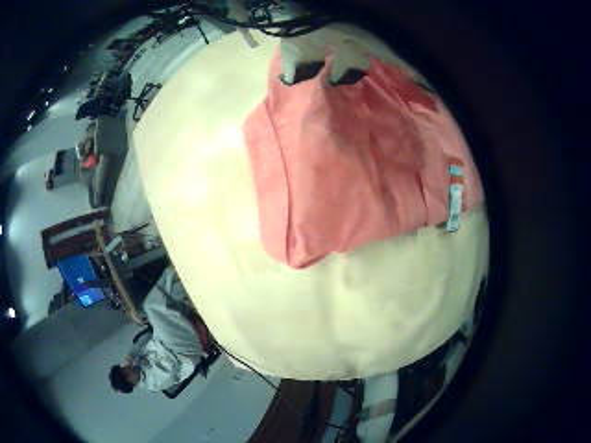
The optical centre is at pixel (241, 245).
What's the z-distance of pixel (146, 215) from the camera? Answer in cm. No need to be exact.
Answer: 174 cm
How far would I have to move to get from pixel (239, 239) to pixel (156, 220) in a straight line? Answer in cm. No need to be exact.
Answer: 22 cm
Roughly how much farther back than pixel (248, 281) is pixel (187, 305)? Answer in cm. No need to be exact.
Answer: 71 cm
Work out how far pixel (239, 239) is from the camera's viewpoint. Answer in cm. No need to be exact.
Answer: 19 cm
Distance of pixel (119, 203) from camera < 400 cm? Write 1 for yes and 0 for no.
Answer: 1
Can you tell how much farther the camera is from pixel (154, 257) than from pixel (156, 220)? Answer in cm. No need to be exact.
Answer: 65 cm
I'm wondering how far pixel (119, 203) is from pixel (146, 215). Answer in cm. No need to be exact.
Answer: 154 cm
